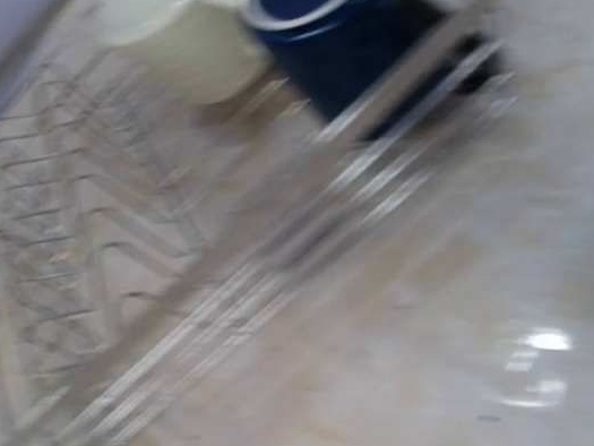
Operator: Depth of the spot at pixel (252, 194) minus depth of the spot at pixel (574, 134)? Answer in a sentence.
Robot: The distance from the camera to the spot at pixel (252, 194) minus the distance to the spot at pixel (574, 134) comes out to 9.4 centimeters.
Operator: For this image, determine the depth of the spot at pixel (217, 52). Answer in a sentence.
Robot: Looking through the camera, the spot at pixel (217, 52) is about 34.9 centimeters away.
Operator: For the log: distance between the spot at pixel (217, 52) and the spot at pixel (574, 134)? Answer in a sentence.
Robot: The distance from the spot at pixel (217, 52) to the spot at pixel (574, 134) is 21.3 centimeters.
Operator: What's the camera's distance to the spot at pixel (457, 397)? Answer in a sentence.
Robot: The estimated depth of the spot at pixel (457, 397) from the camera is 26.2 centimeters.
Operator: Does the gap between the lens and the spot at pixel (382, 61) exceed 50 centimeters? Return a boolean.
Robot: False
Operator: Give an estimate of the distance between the spot at pixel (456, 221) and the spot at pixel (252, 194). Answer in a sentence.
Robot: The actual distance between the spot at pixel (456, 221) and the spot at pixel (252, 194) is close to 13.9 centimeters.
Operator: Can you tell how far the spot at pixel (200, 404) is from the camera? Answer in a sentence.
Robot: The camera's distance to the spot at pixel (200, 404) comes out to 33.3 centimeters.
Operator: how far apart the spot at pixel (200, 404) and the spot at pixel (457, 397)
Answer in a sentence.
Robot: The actual distance between the spot at pixel (200, 404) and the spot at pixel (457, 397) is close to 15.3 centimeters.
